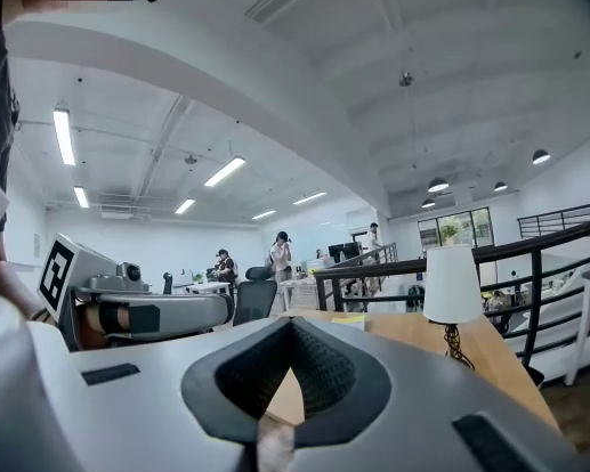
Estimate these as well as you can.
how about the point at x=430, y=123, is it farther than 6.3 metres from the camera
no
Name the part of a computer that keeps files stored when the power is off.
The storage drive, such as an SSD.
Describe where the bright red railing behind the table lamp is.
The railing there is black, not red.
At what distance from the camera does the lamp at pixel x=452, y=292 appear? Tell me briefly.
Somewhere near 0.30 metres.
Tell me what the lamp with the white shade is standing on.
The lamp is standing on a wooden table.
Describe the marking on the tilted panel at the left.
A black and white square marker pattern.
